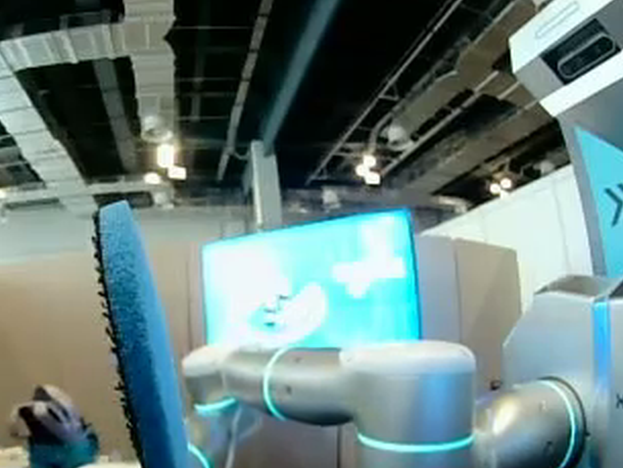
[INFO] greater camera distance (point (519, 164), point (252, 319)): Point (519, 164)
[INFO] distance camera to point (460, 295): 2.57 meters
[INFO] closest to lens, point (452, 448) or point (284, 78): Point (452, 448)
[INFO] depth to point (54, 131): 5.03 meters
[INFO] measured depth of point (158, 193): 6.89 meters
